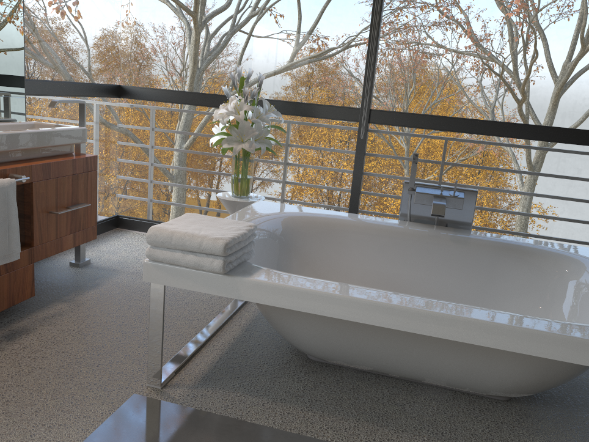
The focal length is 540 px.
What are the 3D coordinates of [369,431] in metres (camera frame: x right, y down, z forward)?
(0.27, 0.75, 1.93)

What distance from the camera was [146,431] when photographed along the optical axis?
1810 mm

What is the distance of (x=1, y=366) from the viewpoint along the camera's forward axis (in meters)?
2.12

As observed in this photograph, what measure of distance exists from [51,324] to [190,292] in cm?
77

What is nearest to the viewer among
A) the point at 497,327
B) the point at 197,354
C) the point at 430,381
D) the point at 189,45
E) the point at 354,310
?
the point at 497,327

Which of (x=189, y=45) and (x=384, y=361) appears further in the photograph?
(x=189, y=45)

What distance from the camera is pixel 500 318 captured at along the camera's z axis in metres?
1.73

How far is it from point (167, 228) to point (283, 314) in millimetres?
590

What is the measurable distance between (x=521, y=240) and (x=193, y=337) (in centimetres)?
173

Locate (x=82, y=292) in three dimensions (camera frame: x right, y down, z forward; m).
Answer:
(-1.14, 0.38, 2.90)

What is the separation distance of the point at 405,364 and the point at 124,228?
2.74 meters

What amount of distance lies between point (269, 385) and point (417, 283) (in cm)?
102

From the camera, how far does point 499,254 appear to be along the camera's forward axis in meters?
2.74

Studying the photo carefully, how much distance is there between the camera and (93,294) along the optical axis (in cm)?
289

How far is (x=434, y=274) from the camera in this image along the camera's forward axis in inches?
110

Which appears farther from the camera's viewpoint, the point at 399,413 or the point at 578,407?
the point at 578,407

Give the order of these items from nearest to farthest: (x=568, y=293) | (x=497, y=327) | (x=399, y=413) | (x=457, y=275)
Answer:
(x=497, y=327) < (x=399, y=413) < (x=568, y=293) < (x=457, y=275)

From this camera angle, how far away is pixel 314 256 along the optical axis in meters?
2.90

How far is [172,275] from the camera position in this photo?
76.8 inches

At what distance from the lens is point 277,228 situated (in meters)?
2.82

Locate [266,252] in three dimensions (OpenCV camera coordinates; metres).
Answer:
(-0.14, 0.16, 2.72)

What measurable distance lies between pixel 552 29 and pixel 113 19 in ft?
14.8

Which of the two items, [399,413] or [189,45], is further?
[189,45]
